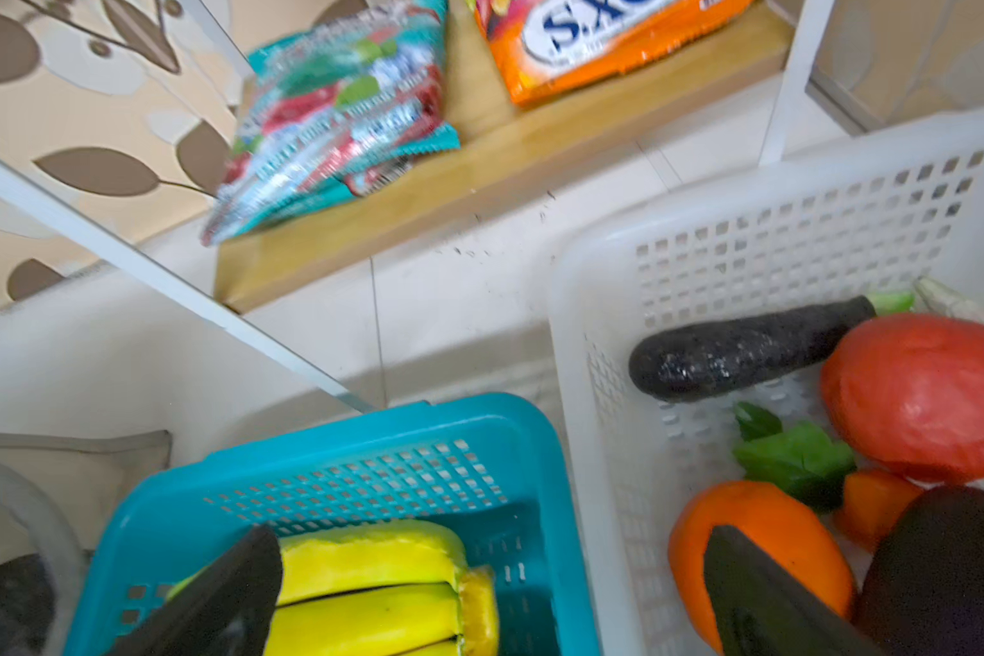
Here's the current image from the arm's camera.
If the robot was trying to centre the dark eggplant at [743, 350], did its aim overshoot to the left?
(A) yes
(B) no
Answer: A
To push the dark eggplant at [743, 350] off the nearer of the photo's left and right edges, which side of it do I poke, right or left?
(A) left
(B) right
Answer: A
Should a centred tool travel towards or away from the left side of the frame to grab the white basket at [730, 249]?
(A) away from
(B) towards
Answer: A
